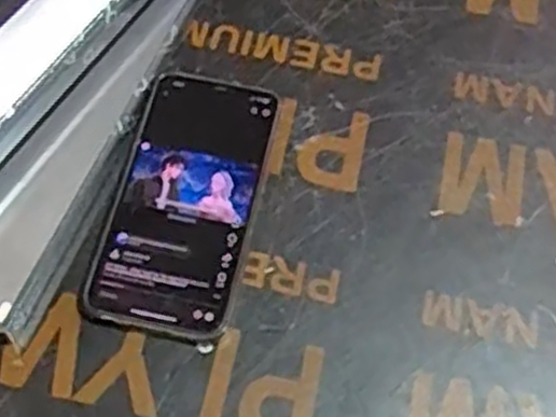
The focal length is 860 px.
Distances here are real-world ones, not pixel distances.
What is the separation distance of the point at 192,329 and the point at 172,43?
0.596 ft

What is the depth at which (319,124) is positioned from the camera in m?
0.509

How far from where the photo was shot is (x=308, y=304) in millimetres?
459

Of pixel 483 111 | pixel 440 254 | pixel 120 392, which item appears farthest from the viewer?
pixel 483 111

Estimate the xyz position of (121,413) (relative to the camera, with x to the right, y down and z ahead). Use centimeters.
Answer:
(-7.8, 10.2, 42.6)

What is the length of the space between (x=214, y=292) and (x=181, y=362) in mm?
40

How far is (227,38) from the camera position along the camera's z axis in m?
0.535

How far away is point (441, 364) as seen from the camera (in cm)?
44.5

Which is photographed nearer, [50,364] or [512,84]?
[50,364]

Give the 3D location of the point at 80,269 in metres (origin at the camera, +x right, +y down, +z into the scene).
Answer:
(-0.106, 0.033, 0.459)

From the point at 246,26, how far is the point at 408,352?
22.9 cm

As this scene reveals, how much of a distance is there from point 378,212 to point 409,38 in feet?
0.426

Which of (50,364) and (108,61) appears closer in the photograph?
(50,364)

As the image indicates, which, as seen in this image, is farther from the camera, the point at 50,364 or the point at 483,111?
the point at 483,111

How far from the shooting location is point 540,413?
1.430 ft

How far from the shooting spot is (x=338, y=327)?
17.86 inches

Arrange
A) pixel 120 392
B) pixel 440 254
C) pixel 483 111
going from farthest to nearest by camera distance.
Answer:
pixel 483 111
pixel 440 254
pixel 120 392

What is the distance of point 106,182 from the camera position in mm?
479

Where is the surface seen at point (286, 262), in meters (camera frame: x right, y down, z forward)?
(0.004, 0.029, 0.466)

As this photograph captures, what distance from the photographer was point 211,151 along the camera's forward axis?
0.485 metres

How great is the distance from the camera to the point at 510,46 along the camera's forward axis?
0.544 metres

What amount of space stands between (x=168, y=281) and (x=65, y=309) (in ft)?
0.182

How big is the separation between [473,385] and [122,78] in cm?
26.3
